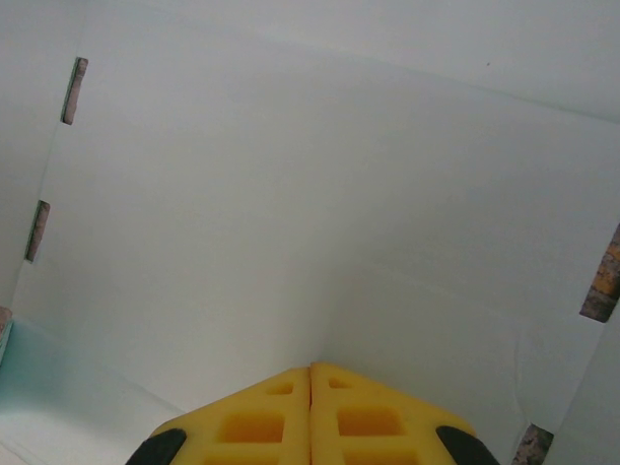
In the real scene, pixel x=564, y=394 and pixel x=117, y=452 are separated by 12 cm, point to point.
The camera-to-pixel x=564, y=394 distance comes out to 8 cm.
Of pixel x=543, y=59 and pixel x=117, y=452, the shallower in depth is pixel x=543, y=59.
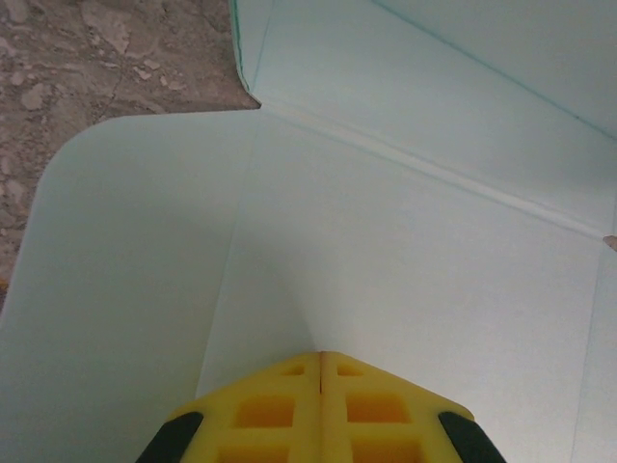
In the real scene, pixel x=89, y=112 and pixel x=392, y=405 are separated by 8 cm, point to point.
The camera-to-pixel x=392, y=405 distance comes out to 7 cm.
